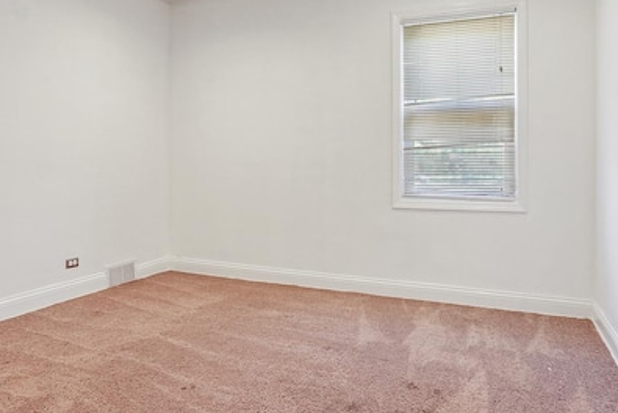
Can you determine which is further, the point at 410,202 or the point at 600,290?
the point at 410,202

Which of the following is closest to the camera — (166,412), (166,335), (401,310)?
(166,412)

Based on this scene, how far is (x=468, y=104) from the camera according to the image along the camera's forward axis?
3899 millimetres

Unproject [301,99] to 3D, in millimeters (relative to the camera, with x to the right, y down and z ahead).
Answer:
(-77, -975, 4324)

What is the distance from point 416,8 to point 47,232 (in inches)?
135

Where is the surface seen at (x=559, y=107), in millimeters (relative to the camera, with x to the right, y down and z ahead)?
(1823, -732, 3605)

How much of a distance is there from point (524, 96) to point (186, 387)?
3.10 meters

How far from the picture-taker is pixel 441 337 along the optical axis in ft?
10.4

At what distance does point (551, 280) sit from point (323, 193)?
190cm

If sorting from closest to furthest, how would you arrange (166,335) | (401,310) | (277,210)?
(166,335) < (401,310) < (277,210)

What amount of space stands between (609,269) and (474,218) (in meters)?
1.01

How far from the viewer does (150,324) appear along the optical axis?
3.31 metres

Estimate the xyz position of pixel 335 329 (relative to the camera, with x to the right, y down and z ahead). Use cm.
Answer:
(17, 83, 329)

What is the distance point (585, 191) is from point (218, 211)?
10.2ft

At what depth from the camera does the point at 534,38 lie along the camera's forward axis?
3.63 m

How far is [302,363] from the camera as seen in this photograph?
271 cm

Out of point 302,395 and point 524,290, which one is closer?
point 302,395

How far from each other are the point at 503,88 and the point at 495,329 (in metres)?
1.82

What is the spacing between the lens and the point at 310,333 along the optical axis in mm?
3197

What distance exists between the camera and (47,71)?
3561 mm

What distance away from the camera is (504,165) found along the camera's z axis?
3836mm

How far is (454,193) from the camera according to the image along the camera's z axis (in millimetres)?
3974

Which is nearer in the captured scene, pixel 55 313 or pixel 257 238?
pixel 55 313
